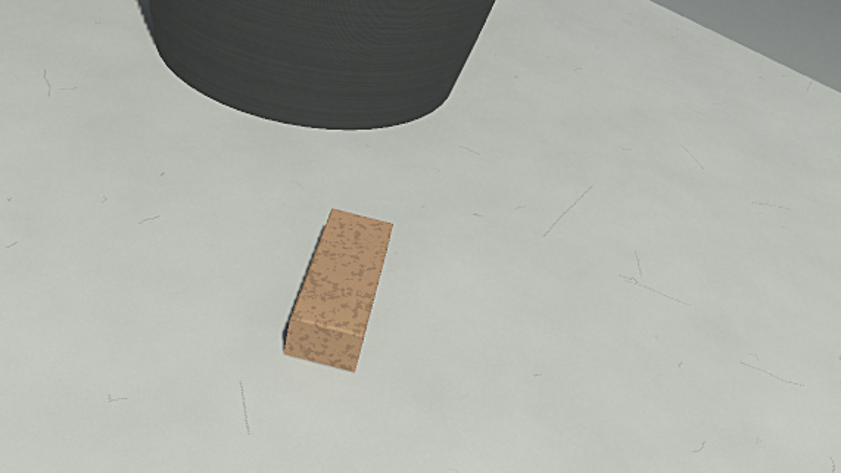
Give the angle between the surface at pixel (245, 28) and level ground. 81 degrees
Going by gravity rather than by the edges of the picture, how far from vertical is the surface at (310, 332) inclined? 1 degree
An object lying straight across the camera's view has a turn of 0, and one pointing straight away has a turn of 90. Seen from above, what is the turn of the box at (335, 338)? 83 degrees
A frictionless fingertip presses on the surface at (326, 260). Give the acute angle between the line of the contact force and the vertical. 0 degrees
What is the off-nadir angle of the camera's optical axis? 54 degrees
